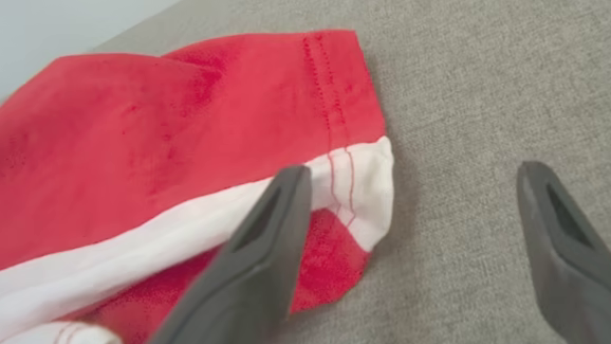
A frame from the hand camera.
The range from the camera to the spot at pixel <85, 120> is 20.9 centimetres.
From the viewpoint of this photo, the spot at pixel <578, 300> is 7.3 centimetres away.
In camera coordinates, the spot at pixel <29, 288> has a depth of 18.1 centimetres.
The spot at pixel <326, 96> lies at roughly 18.7 centimetres from the camera.
A string stretched from the spot at pixel <29, 288> to the spot at pixel <489, 20> would measure 17.6 centimetres.
